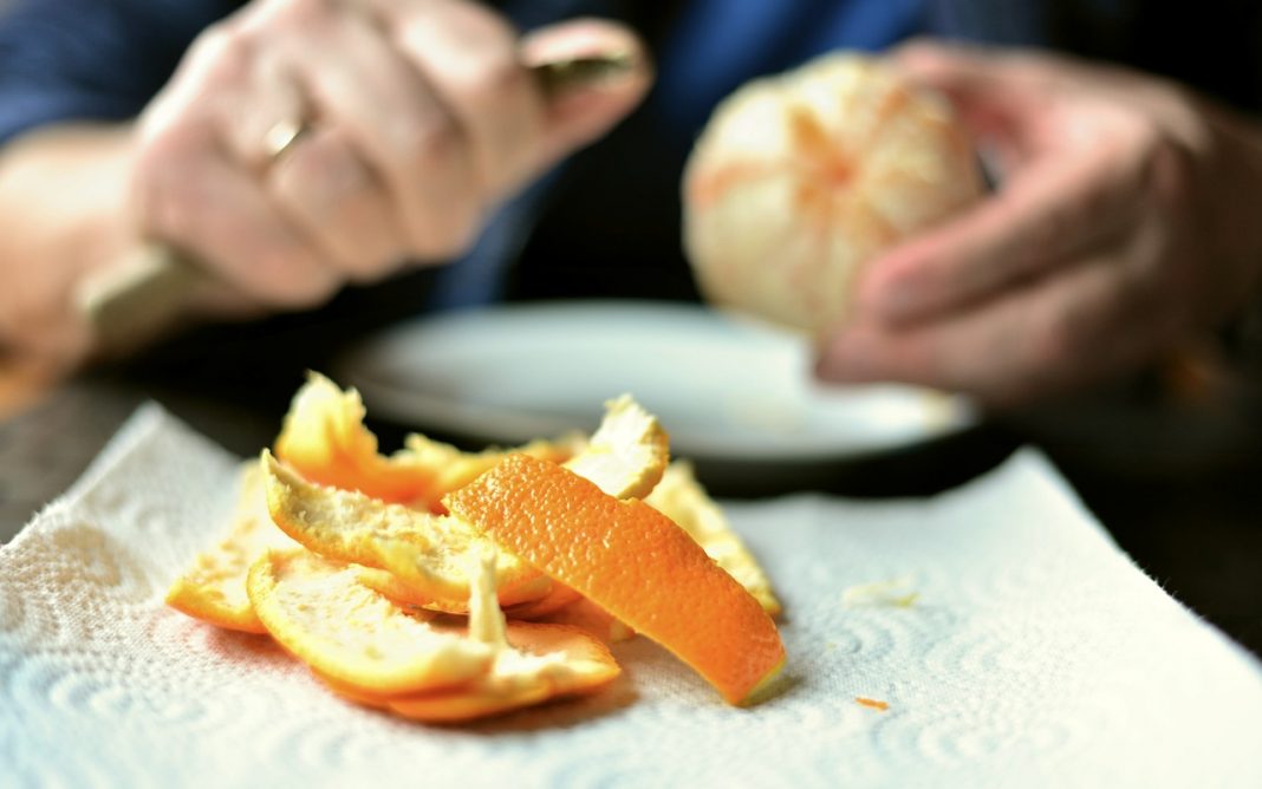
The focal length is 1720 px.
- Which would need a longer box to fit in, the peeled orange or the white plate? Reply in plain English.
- In reality, between the peeled orange and the white plate, the bigger object is the white plate.
